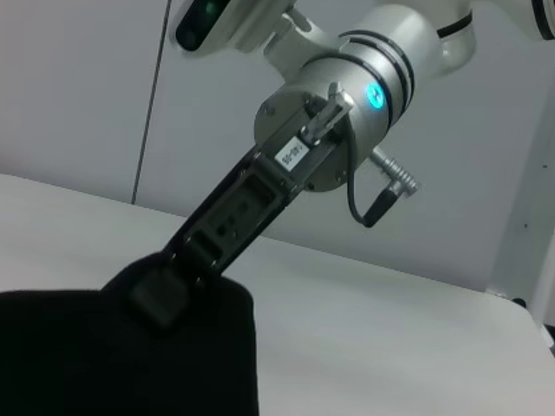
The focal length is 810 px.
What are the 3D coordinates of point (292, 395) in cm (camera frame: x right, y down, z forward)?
(0.9, 12.3, 54.2)

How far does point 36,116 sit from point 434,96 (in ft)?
1.345

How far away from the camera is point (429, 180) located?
83.7 centimetres

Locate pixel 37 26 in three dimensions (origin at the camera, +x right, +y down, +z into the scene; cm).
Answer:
(-24.4, -18.6, 81.1)

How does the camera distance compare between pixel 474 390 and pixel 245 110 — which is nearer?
pixel 474 390

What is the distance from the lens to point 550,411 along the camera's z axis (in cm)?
61.1

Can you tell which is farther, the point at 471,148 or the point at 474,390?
the point at 471,148

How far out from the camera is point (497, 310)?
0.795 metres

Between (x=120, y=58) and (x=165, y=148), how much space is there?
0.342 ft

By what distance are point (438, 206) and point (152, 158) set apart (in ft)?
0.983

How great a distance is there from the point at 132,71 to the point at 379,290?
330 millimetres

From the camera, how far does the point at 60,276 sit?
63.4cm

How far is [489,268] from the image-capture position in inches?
33.78

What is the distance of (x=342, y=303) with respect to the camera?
720 millimetres

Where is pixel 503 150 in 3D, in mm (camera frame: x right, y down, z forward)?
(225, -58, 827)

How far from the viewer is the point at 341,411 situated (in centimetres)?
53.8

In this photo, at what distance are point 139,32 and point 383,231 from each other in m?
0.323

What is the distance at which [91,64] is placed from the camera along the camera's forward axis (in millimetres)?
820

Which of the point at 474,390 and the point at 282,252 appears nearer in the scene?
the point at 474,390

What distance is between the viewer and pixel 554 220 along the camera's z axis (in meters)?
2.368

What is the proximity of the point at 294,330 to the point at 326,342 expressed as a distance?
1.03 inches
